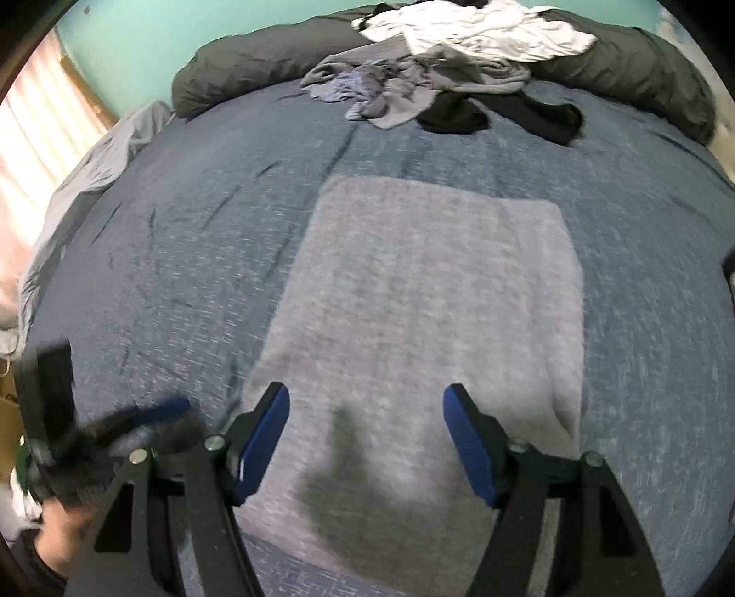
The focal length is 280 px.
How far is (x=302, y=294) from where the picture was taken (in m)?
0.214

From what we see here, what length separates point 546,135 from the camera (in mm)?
295

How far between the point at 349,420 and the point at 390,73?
568 mm

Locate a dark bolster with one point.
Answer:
(643, 69)

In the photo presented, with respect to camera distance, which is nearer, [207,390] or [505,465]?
[505,465]

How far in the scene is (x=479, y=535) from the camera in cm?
10.9

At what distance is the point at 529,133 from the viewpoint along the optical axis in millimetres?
310

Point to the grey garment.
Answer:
(432,294)

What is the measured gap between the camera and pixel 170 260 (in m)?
0.328

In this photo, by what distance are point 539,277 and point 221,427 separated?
0.293 meters

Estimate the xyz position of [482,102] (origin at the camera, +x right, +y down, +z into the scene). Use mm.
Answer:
(207, -378, 365)

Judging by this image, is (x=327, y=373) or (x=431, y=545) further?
(x=327, y=373)

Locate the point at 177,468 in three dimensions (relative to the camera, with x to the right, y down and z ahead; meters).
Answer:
(-0.057, 0.047, 0.061)

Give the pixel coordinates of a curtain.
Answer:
(32,129)

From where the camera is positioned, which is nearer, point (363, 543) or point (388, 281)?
point (363, 543)

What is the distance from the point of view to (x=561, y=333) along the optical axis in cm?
15.7

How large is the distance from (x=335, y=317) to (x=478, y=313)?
0.096m

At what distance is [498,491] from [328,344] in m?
0.142

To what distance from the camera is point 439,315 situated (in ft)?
0.584

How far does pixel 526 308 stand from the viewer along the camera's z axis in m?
0.165
